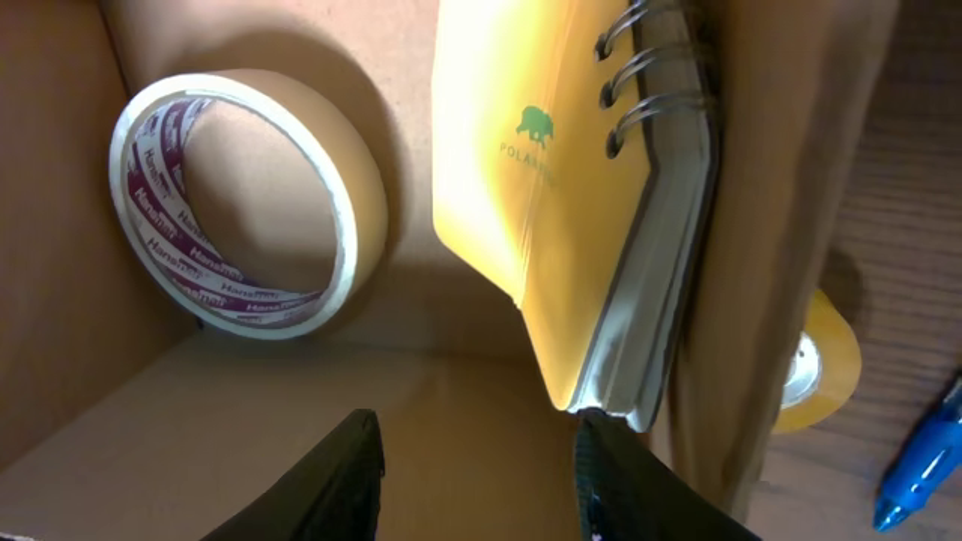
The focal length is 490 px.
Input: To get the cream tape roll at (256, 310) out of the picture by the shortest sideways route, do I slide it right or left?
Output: Left.
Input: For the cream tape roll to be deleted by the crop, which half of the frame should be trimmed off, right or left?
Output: Left.
